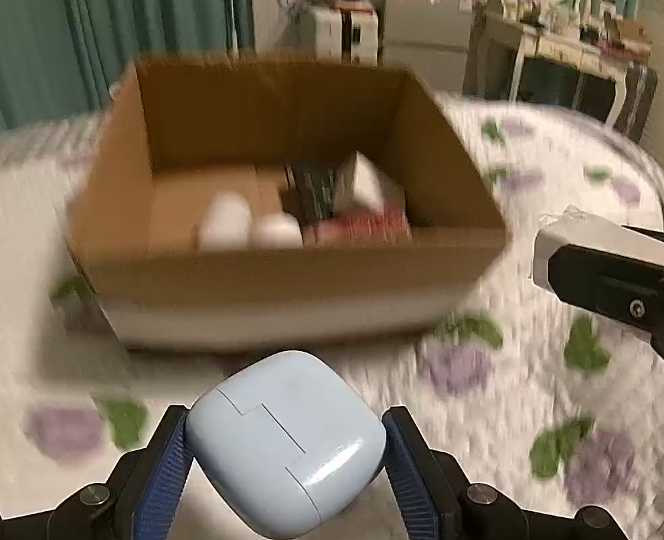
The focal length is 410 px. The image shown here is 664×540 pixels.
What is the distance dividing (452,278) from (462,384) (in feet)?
0.236

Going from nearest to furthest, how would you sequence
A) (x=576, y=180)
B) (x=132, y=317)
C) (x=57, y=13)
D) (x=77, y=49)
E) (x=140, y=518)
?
(x=140, y=518), (x=132, y=317), (x=576, y=180), (x=57, y=13), (x=77, y=49)

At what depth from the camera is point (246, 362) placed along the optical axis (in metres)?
0.238

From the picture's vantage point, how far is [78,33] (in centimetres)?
151.7

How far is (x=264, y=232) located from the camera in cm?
26.9

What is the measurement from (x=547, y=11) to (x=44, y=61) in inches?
92.13

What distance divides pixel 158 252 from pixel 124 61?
2.152 meters

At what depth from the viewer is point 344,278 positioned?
0.634ft

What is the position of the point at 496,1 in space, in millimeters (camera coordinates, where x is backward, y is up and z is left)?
(-1594, 1323, -841)

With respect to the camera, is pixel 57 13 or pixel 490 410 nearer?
pixel 490 410

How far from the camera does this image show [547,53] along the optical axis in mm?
1493

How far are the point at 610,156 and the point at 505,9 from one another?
5.588 ft

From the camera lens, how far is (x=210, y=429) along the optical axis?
0.098 metres

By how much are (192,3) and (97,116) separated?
1712 mm

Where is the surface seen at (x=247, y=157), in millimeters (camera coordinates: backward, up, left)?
(-344, 99, 71)

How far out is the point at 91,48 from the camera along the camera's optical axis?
5.276 feet

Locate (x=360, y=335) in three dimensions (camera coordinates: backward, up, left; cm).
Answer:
(-25.1, -4.0, -1.8)

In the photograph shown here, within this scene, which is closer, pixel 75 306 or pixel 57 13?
pixel 75 306

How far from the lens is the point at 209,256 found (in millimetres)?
162

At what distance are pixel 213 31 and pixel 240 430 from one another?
2152mm

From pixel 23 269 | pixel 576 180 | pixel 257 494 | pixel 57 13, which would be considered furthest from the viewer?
pixel 57 13

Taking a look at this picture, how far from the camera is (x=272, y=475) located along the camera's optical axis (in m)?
0.090
